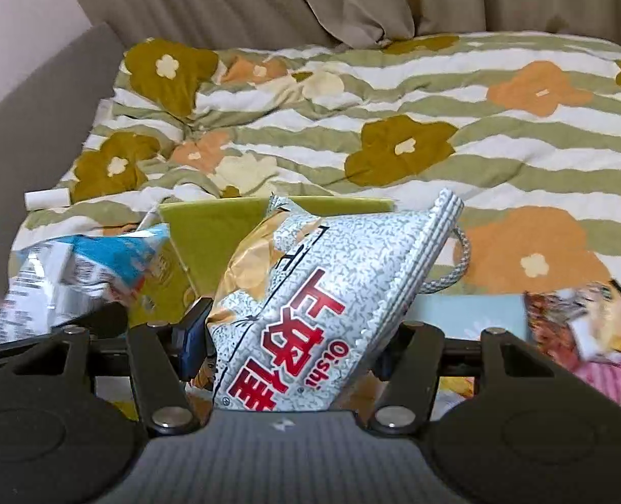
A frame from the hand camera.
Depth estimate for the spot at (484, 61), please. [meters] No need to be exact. 0.83
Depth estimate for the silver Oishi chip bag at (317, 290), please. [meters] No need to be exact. 0.10
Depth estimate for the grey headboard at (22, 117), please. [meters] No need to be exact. 0.91
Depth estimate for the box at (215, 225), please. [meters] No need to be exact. 0.36
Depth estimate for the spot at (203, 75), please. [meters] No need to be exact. 1.01
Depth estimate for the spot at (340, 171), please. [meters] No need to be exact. 0.79
